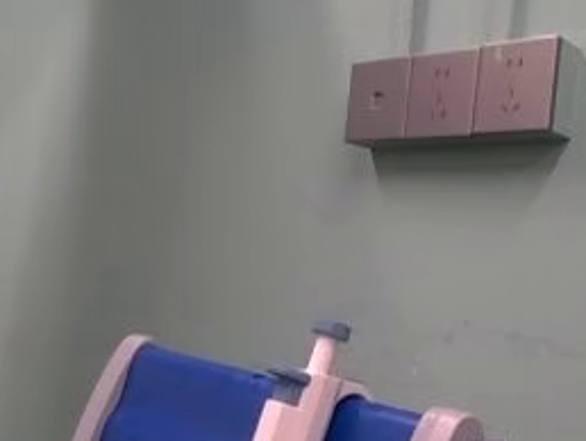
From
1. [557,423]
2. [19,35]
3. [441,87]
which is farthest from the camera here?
[19,35]

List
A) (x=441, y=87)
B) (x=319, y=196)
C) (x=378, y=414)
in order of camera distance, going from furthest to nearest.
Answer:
(x=319, y=196) > (x=441, y=87) > (x=378, y=414)

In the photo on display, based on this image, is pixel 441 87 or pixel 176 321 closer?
pixel 441 87

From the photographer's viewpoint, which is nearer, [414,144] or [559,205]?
[559,205]

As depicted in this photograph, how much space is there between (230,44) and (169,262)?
30.3cm

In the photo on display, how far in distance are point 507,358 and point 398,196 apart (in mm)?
224

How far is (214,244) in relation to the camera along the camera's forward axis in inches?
46.78

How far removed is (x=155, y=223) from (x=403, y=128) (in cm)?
50.0

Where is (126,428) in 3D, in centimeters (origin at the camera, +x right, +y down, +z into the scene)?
(-10.0, 12.7, 55.8)

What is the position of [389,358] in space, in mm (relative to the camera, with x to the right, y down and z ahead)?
(101, 144, 927)

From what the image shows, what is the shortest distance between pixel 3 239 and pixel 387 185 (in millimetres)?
910

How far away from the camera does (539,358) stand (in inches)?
30.94

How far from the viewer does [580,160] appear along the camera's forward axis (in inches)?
31.04

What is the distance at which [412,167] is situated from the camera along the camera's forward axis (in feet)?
3.096

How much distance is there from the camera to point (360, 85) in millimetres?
968

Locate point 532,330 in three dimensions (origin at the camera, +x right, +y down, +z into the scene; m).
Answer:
(0.220, 0.101, 0.797)

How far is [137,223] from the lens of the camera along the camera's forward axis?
1.334 metres

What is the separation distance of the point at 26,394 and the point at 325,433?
1203mm

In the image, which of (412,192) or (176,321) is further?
(176,321)

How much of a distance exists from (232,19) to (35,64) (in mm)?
555

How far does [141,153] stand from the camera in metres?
1.350

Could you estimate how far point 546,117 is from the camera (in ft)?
2.553

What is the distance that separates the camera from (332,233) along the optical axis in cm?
102.1
